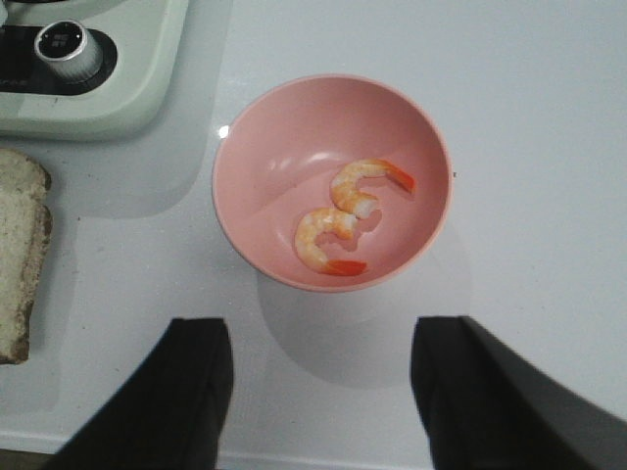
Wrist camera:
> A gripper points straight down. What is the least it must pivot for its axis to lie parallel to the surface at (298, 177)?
Approx. 69 deg.
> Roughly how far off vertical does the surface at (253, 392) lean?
Approx. 90 deg.
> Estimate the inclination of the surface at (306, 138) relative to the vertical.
Approx. 30 deg.
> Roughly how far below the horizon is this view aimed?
Approx. 70 deg.
